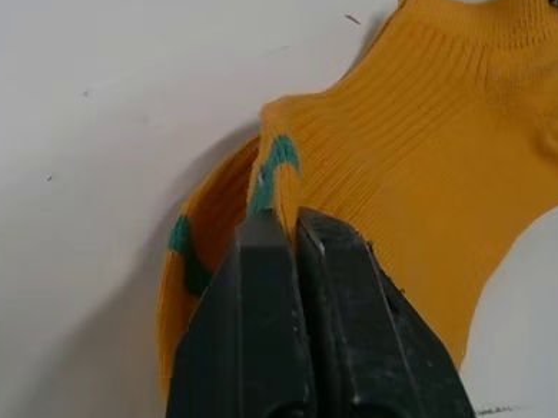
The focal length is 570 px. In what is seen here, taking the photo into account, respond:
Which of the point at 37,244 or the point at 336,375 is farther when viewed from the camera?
the point at 37,244

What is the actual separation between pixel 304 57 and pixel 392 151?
5.2 cm

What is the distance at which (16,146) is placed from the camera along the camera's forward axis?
0.131 meters

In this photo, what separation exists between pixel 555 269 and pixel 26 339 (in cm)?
18.3

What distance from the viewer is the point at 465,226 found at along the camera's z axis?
0.179 m

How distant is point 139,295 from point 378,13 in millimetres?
173

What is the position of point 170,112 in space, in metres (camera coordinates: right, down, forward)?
(-0.031, -0.028, 0.159)

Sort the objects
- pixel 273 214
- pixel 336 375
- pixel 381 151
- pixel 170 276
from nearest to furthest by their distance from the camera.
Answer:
pixel 336 375, pixel 273 214, pixel 170 276, pixel 381 151

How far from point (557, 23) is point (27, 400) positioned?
0.207 m

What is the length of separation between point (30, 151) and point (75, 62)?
3.3cm

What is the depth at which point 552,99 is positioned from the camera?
0.677 feet

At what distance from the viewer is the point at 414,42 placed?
0.205 m

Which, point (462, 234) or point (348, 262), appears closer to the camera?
point (348, 262)

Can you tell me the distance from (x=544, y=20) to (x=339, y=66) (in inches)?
2.98

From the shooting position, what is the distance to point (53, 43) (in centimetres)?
15.0

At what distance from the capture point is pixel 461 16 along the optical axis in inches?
8.41

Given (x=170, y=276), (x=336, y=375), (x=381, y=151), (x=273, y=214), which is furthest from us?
(x=381, y=151)

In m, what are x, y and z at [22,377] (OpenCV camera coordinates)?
(-0.051, 0.034, 0.110)

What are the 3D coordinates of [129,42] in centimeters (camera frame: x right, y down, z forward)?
(-4.5, -5.0, 16.5)

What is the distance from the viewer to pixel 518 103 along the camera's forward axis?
0.669 ft

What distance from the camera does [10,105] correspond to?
5.31 inches

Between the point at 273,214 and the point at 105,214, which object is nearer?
the point at 273,214

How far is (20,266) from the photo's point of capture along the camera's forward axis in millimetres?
119
